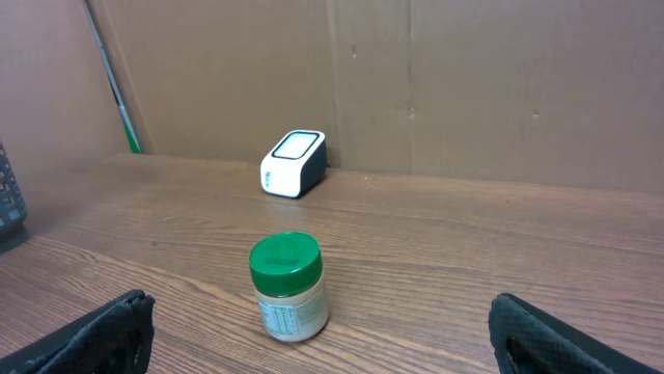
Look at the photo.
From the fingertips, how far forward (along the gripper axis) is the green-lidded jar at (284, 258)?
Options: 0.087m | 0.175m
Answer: 0.175m
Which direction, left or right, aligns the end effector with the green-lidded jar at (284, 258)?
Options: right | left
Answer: left
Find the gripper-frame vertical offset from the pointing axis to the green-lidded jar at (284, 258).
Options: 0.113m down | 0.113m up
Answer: 0.113m down
